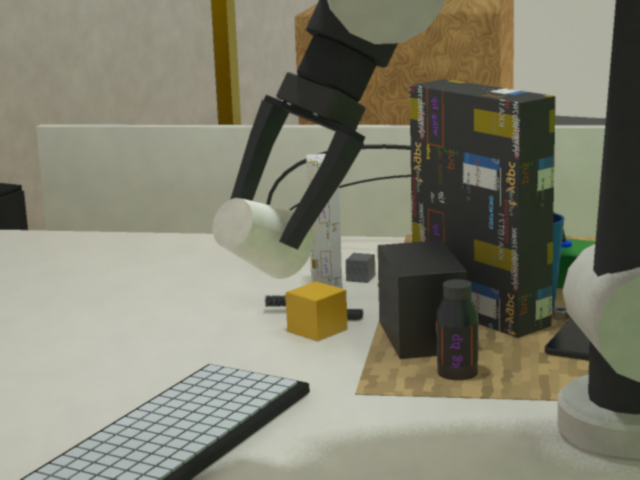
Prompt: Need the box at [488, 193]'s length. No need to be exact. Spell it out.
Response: twenty-nine centimetres

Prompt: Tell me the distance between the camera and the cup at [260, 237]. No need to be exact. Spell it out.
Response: one hundred ten centimetres

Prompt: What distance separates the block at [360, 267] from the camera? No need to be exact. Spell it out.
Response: one hundred sixty-nine centimetres

